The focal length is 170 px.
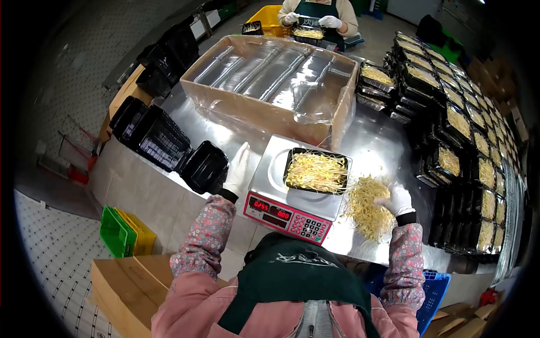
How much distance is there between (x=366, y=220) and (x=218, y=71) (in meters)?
0.908

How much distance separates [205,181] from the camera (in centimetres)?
65.5

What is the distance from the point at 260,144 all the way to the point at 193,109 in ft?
1.544

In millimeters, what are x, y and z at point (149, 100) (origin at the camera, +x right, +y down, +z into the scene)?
(-906, -473, 917)

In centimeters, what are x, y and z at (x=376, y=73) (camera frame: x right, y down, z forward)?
(42.7, -39.9, 57.1)

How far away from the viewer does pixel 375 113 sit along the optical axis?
748mm

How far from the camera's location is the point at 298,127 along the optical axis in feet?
1.888

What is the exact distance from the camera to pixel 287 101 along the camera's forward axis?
1.853 feet

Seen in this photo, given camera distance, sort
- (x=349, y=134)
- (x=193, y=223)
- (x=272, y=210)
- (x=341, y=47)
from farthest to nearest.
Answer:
1. (x=341, y=47)
2. (x=349, y=134)
3. (x=272, y=210)
4. (x=193, y=223)

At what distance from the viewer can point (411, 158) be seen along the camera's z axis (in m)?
0.643

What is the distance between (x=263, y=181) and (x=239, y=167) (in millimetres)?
145

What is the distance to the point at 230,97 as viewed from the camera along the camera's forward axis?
23.72 inches

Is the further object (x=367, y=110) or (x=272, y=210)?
(x=367, y=110)

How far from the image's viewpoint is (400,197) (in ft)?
1.245

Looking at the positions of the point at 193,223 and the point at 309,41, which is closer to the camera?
the point at 193,223

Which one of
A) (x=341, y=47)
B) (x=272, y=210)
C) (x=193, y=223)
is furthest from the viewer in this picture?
(x=341, y=47)

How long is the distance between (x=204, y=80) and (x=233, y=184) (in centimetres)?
54.5

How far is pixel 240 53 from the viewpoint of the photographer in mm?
851

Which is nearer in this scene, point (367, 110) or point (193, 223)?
point (193, 223)

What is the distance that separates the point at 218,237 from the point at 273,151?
0.326m

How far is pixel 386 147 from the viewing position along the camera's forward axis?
26.96 inches

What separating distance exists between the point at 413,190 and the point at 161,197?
2.066 meters

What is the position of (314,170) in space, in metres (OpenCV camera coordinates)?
(0.103, 0.008, 0.472)
